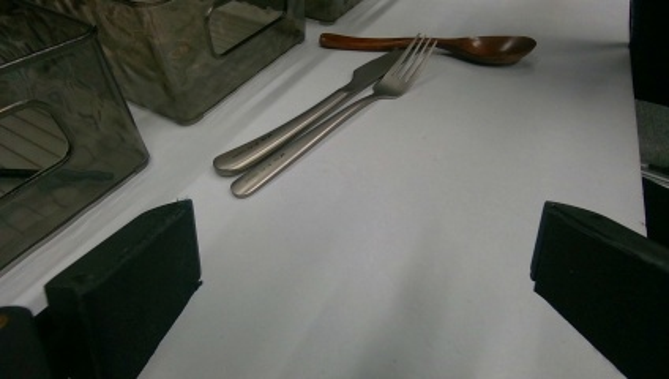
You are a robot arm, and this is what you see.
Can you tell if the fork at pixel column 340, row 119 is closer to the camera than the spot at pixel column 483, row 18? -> yes
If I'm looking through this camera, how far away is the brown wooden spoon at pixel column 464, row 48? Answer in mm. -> 288 mm
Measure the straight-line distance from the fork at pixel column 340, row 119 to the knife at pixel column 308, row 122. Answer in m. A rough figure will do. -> 0.02 m
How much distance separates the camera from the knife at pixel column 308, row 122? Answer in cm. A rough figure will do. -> 23 cm
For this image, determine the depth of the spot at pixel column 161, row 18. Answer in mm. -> 177 mm
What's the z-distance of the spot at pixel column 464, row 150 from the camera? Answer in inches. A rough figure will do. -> 9 in
